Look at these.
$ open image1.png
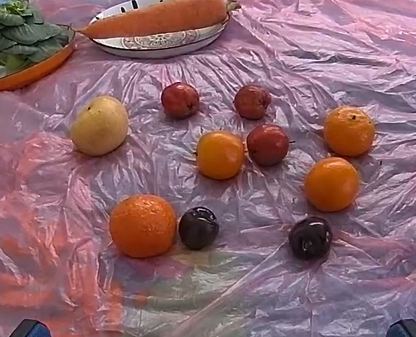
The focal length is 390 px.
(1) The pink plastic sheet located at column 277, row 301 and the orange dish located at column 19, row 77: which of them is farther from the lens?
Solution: The orange dish is more distant.
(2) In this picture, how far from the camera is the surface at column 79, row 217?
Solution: Approximately 271 mm.
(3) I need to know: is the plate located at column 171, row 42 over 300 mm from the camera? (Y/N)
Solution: Y.
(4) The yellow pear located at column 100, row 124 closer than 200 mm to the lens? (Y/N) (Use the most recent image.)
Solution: N.
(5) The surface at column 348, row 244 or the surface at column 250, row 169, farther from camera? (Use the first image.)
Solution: The surface at column 250, row 169 lies farther out.
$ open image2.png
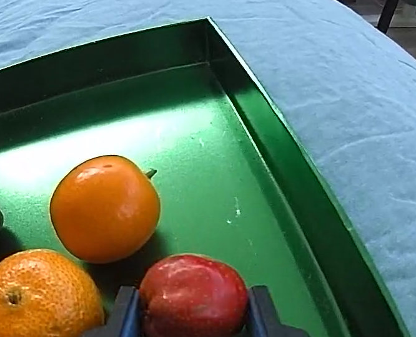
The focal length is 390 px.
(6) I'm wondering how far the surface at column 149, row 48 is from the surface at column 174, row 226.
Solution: 121 mm
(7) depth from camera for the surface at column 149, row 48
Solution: Somewhere near 226 mm.
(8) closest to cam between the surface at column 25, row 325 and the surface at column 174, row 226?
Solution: The surface at column 25, row 325 is closest.
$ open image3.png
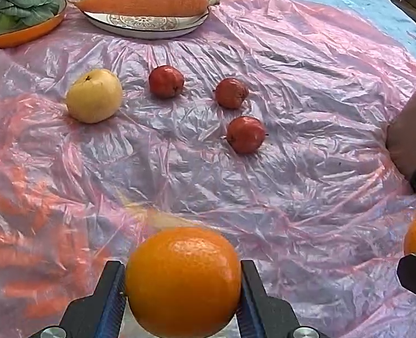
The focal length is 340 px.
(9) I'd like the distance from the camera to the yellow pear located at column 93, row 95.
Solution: The camera is 279 mm from the yellow pear located at column 93, row 95.
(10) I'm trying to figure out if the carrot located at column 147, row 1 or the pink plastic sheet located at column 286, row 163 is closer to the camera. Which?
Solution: The pink plastic sheet is the nearer one.
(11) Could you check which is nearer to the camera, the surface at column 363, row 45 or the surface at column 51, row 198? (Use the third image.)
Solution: Pretty sure it's the surface at column 51, row 198.
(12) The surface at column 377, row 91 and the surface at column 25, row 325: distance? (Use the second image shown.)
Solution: The distance is about 211 mm.
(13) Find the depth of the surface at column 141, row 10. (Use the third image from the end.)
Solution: The depth is 465 mm.
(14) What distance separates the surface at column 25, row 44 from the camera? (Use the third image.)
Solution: It's 368 mm away.
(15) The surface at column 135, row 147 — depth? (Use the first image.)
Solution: 330 mm from the camera.
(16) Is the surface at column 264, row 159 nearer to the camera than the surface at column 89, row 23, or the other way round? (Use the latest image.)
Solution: The surface at column 264, row 159.
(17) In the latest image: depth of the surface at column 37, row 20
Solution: It's about 393 mm away.
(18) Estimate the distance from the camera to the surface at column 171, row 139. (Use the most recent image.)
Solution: 296 mm.
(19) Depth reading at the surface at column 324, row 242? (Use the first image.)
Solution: Maybe 243 mm.
